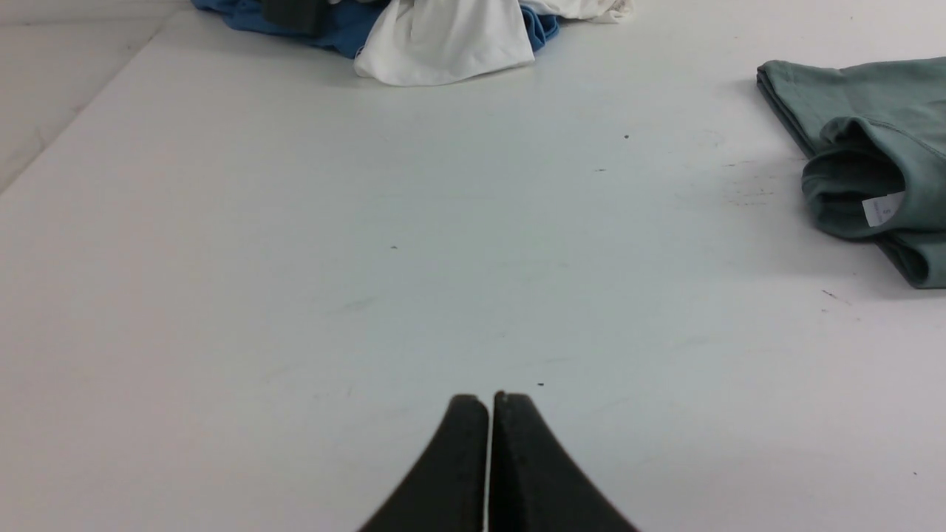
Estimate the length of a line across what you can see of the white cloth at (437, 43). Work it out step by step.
True size: about 13.3 cm
Endpoints: (366, 43), (529, 43)
Size in the image = 529 - 366 = 163 px
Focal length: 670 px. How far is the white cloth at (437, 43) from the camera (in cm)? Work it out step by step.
Depth = focal length * true size / size in the image = 670 * 13.3 / 163 = 54.7 cm
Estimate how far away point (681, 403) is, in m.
0.28
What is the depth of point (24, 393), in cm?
30.0
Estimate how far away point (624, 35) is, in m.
0.60
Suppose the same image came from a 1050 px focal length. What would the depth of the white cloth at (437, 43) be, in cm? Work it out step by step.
Depth = focal length * true size / size in the image = 1050 * 13.3 / 163 = 85.7 cm
